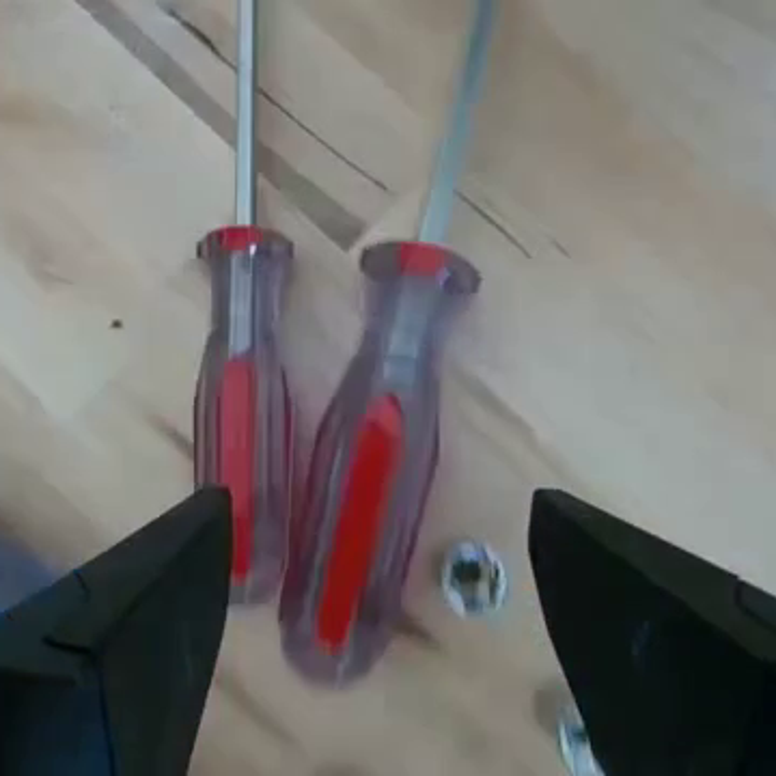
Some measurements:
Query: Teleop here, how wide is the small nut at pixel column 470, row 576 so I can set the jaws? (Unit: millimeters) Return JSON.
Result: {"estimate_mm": 16}
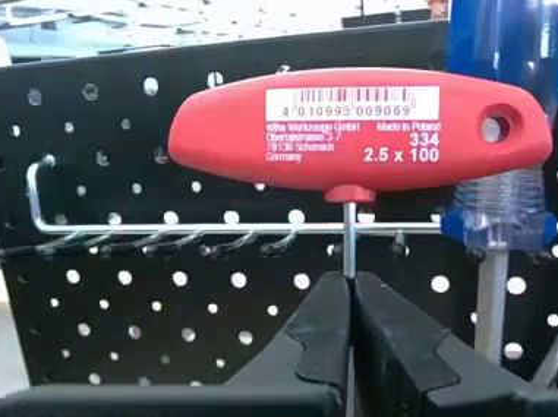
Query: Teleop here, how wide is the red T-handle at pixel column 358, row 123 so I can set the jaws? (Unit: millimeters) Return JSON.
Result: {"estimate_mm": 26}
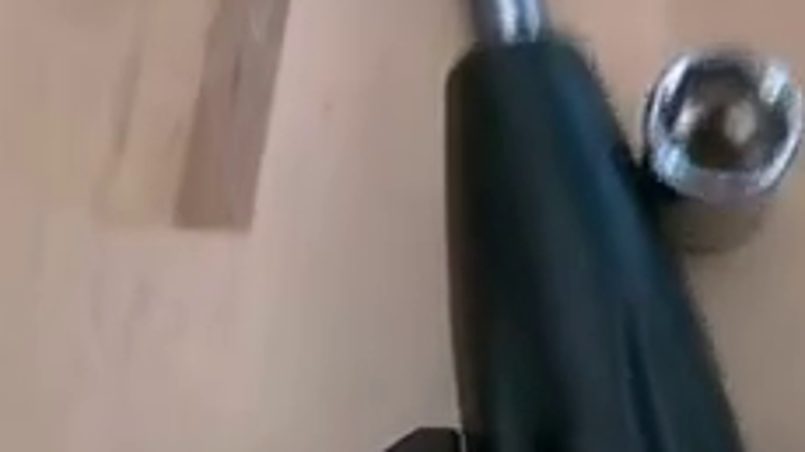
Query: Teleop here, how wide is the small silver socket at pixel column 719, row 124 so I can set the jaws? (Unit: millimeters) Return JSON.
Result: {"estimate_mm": 16}
